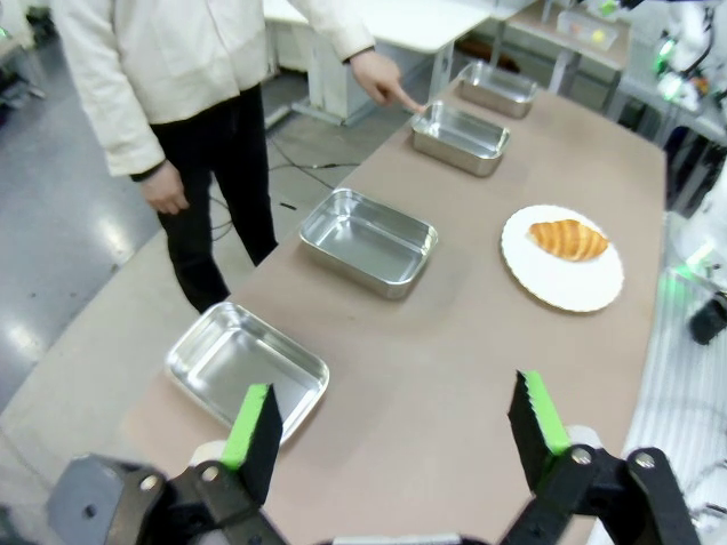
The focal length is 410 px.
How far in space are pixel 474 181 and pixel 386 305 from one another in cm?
32.8

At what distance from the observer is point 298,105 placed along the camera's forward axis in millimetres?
2427

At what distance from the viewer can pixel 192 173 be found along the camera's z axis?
918 millimetres

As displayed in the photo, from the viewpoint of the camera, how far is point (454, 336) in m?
0.56

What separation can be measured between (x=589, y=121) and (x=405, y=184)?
591 mm

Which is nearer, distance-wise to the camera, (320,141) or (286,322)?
(286,322)

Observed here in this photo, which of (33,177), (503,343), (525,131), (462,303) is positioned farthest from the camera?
(33,177)

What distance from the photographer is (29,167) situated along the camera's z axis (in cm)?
215.7

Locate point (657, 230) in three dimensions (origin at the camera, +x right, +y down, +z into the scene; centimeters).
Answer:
(61.0, -9.0, 70.7)

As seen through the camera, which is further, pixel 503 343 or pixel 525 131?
pixel 525 131

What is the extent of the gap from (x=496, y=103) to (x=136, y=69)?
30.43 inches

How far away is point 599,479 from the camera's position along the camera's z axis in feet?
0.28

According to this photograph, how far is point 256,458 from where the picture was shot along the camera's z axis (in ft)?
0.35

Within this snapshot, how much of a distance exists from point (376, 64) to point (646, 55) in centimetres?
186.5

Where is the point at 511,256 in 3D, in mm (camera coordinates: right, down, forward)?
(236, -26, 635)

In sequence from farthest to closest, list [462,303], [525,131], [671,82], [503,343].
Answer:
[671,82], [525,131], [462,303], [503,343]

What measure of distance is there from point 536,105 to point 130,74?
3.042ft

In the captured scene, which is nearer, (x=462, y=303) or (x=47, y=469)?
(x=462, y=303)

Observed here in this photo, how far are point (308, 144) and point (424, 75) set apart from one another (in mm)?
1191

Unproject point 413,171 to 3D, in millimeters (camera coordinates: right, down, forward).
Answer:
(94, -190, 763)

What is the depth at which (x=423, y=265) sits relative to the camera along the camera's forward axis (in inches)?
23.04

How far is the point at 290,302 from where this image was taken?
58.5cm

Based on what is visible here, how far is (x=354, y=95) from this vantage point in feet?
7.59
